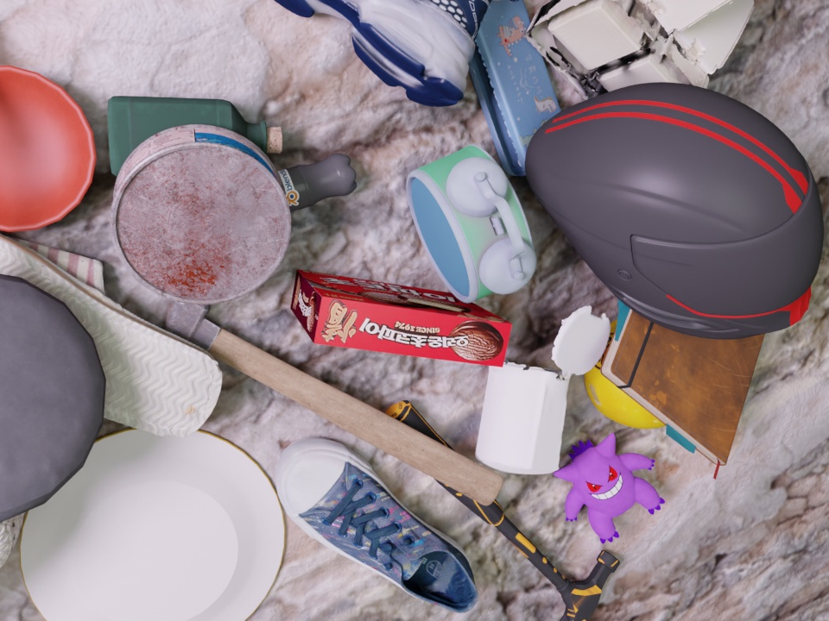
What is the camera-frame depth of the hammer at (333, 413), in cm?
69.6
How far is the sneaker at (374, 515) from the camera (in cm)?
73.0
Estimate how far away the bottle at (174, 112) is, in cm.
62.7
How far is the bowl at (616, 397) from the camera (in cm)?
77.7
